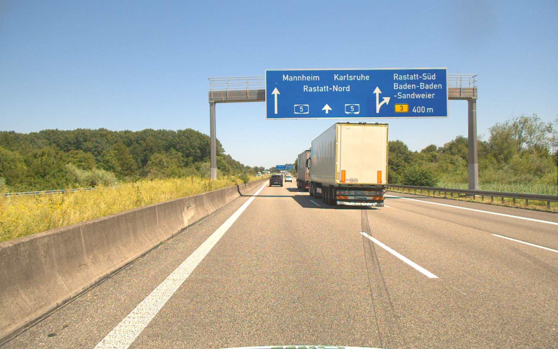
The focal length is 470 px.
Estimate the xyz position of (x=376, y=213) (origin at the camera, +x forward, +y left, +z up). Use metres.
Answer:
(19.81, -3.94, -1.70)

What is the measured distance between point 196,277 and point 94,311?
1940mm

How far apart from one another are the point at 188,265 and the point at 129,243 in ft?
4.11

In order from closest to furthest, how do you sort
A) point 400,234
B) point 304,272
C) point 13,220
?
point 13,220, point 304,272, point 400,234

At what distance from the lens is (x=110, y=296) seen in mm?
5902

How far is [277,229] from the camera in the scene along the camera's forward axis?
44.0 feet

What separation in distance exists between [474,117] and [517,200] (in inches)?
308

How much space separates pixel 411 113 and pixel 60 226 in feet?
102

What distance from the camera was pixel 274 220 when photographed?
53.1 ft

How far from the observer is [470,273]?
7.66 meters

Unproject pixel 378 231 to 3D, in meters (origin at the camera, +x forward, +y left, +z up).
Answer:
(13.41, -2.70, -1.63)

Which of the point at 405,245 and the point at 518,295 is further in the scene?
the point at 405,245

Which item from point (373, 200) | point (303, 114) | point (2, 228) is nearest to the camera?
point (2, 228)

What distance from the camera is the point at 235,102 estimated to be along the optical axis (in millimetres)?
35602

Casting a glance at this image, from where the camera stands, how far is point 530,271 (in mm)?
7787

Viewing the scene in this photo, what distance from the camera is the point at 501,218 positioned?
18.1m

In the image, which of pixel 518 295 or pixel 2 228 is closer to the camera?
pixel 2 228

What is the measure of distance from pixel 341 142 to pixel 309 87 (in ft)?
45.9

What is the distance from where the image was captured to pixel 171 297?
5.94m

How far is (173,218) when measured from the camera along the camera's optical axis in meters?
12.3

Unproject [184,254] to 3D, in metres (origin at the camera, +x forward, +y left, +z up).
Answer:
(9.14, 1.93, -1.53)

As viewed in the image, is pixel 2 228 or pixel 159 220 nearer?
pixel 2 228

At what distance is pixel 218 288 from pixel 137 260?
8.31ft
